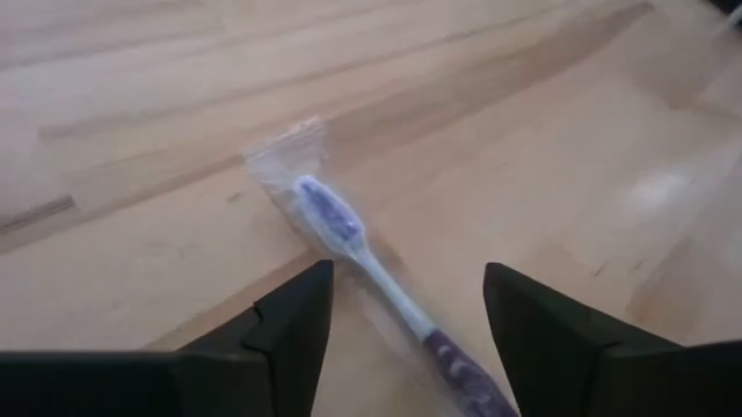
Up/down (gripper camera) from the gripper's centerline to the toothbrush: up
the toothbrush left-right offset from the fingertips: left 2 centimeters
